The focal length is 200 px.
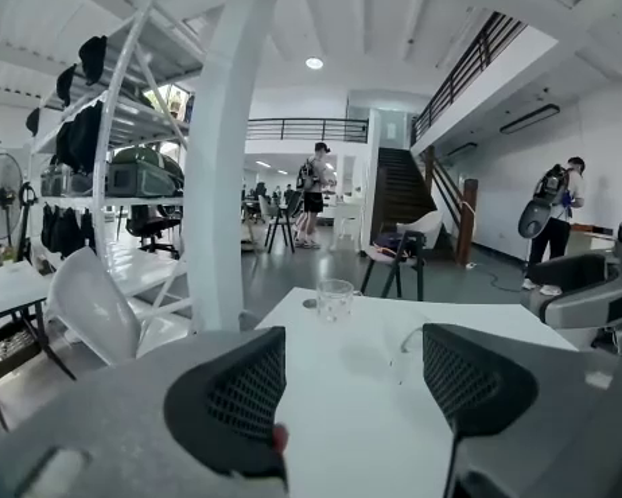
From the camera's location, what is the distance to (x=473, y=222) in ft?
7.38

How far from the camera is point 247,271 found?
7.173 feet

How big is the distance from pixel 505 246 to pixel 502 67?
116.76 inches

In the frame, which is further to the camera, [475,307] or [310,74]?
[310,74]

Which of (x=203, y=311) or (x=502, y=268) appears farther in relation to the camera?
(x=502, y=268)

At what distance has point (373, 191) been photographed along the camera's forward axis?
2537mm

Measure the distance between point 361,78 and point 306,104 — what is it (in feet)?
5.94

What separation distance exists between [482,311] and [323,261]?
2.15 metres

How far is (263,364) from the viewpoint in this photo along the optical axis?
77mm

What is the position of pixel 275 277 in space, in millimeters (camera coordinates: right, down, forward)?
(-361, 292, 2070)

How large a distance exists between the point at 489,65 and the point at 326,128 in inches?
175.06

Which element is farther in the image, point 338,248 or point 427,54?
point 427,54

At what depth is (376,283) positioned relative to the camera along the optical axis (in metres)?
2.04

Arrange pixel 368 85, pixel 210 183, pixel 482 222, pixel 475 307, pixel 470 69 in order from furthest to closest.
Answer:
pixel 368 85
pixel 482 222
pixel 470 69
pixel 210 183
pixel 475 307

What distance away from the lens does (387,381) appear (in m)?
0.31

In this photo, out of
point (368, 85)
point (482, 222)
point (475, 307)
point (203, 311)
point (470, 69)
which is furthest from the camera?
point (368, 85)

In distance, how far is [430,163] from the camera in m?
3.73

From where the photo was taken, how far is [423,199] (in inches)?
145.58

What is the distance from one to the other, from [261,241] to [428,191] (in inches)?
136.03

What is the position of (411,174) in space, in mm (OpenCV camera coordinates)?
(2348, -1776, 4219)

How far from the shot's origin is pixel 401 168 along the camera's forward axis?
4403 millimetres

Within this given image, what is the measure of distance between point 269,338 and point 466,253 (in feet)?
10.47

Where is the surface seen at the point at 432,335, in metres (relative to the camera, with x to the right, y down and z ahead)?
(0.053, 0.041, 0.078)
